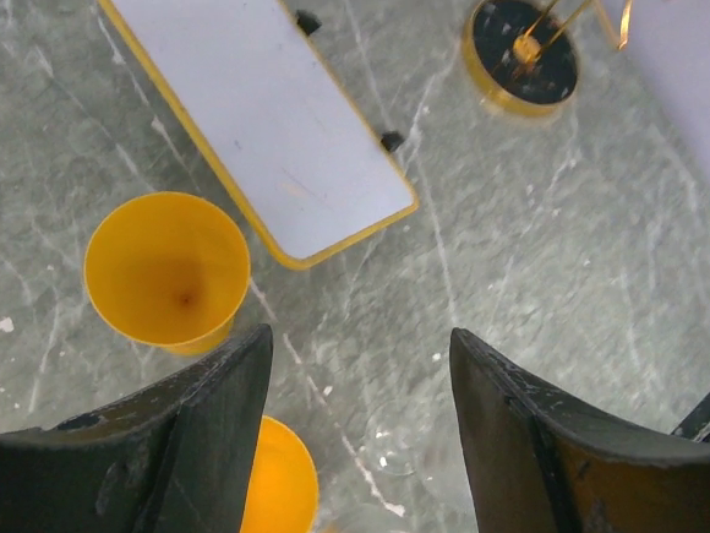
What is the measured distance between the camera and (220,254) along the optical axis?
12.21 inches

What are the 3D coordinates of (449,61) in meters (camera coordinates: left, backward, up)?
(-0.110, -0.553, 0.235)

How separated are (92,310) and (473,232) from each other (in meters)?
0.36

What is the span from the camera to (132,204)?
0.26 m

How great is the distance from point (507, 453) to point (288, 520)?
0.20m

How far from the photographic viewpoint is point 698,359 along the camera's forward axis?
558 millimetres

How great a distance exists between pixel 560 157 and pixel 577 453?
1.860ft

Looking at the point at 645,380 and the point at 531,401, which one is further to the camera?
the point at 645,380

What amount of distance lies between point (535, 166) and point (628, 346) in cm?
23.1

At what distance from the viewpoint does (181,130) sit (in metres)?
0.44

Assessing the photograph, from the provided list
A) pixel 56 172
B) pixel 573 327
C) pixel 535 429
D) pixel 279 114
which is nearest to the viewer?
pixel 535 429

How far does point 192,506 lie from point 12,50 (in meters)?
0.48

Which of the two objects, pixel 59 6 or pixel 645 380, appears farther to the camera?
pixel 645 380

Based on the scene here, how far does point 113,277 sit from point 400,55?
15.97 inches

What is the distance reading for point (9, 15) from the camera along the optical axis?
425 mm

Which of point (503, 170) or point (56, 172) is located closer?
point (56, 172)

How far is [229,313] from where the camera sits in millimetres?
284

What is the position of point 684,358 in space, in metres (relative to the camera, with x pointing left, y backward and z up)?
(-0.391, -0.552, -0.109)

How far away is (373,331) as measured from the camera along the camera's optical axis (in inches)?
17.74

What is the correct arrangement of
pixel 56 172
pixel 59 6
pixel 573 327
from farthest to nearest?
pixel 573 327 > pixel 59 6 > pixel 56 172

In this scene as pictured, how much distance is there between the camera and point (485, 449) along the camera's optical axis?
11.0 centimetres

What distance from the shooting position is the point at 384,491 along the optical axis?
0.42 meters

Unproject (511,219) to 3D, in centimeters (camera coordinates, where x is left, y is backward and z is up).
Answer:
(-17.2, -52.6, 5.1)
